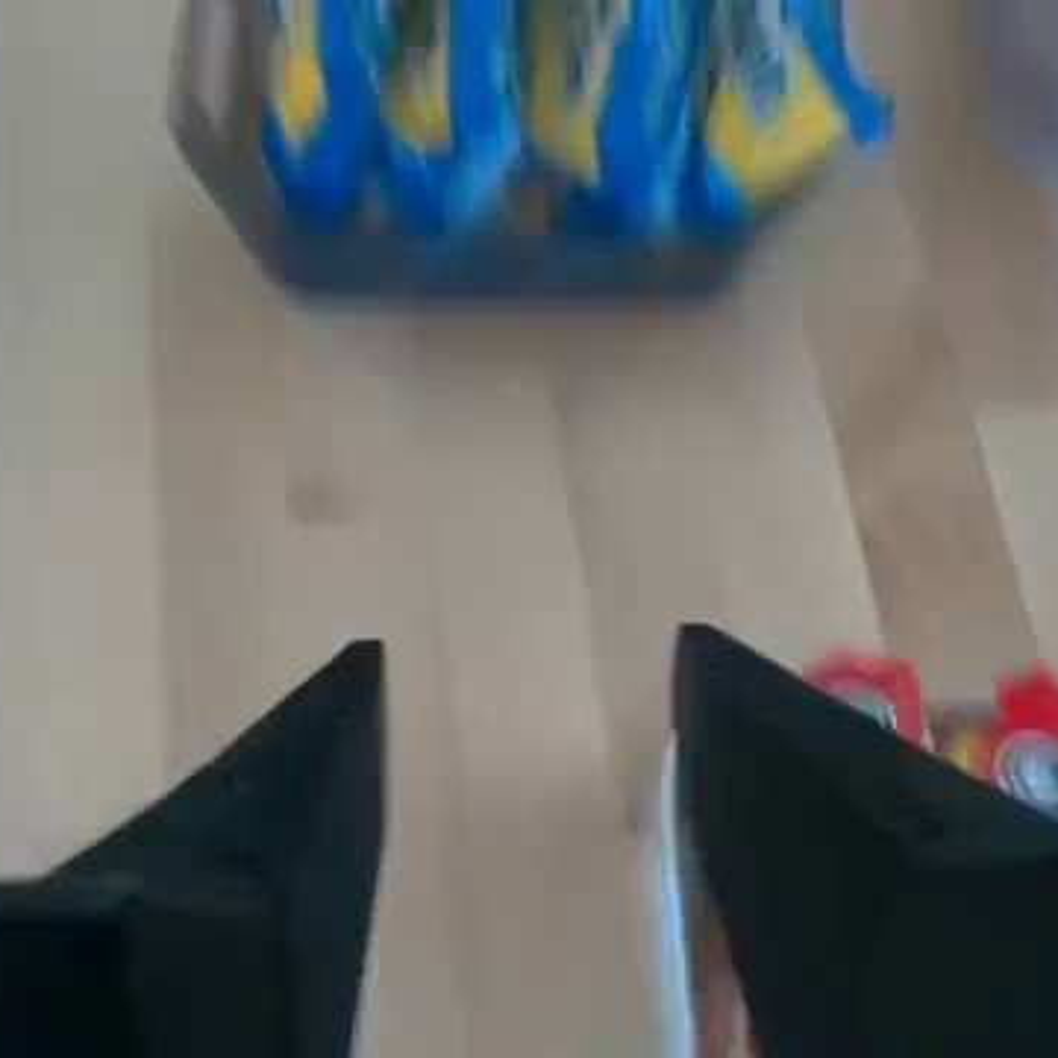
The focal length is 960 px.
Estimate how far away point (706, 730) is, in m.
0.094
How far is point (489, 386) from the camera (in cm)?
32.3
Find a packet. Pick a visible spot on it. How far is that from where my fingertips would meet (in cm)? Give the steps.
Where the fingertips would meet: at (516, 691), depth ≈ 10.9 cm
Packet: at (456, 136), depth ≈ 25.3 cm
Ahead = object depth - fingertip depth = 25.3 - 10.9 = 14.4 cm
Right of the fingertips ≈ -0.2 cm
Down from the fingertips ≈ -12.3 cm
Total distance = √(ahead² + right² + down²) = √(14.4² + (-0.2)² + (-12.3)²) = 18.9 cm
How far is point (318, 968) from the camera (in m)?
0.072
